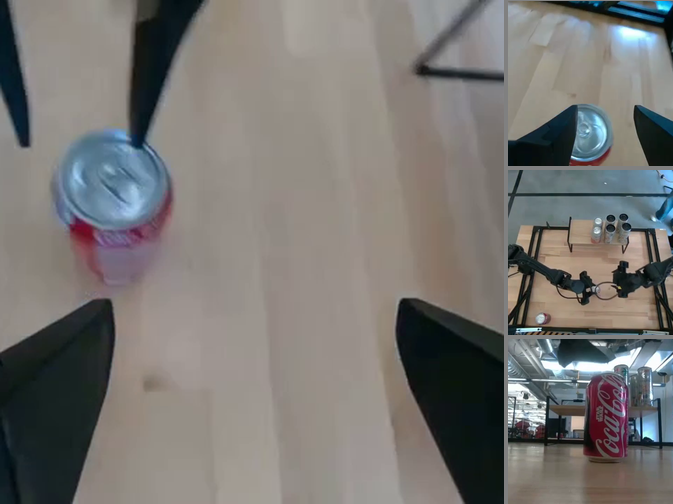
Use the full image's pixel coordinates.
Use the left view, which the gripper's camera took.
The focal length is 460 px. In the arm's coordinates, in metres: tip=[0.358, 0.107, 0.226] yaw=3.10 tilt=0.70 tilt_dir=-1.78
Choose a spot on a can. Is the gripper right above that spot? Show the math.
Can: pixel (112, 189)
Where the gripper would land: (185, 384)
Offset right in the picture ≈ -0.049 m
Offset up in the picture ≈ 0.087 m
Picture right, in the arm's axes = (cos(yaw), sin(yaw)) = (cos(3.10), sin(3.10)) = (-0.999, 0.042)
Picture up, in the arm's axes = (-sin(yaw), cos(yaw)) = (-0.042, -0.999)
Move = offset right * picture right + offset up * picture up = -0.049 * (-0.999, 0.042) + 0.087 * (-0.042, -0.999) = (0.045, -0.089) m
Goal = tip + move = (0.358, 0.107) + (0.045, -0.089) = (0.403, 0.018) m
Distance to move = sqrt(0.045^2 + (-0.089)^2) = 0.100 m
Lined up (within 0.02 m)? 0.100 >= 0.02, so no
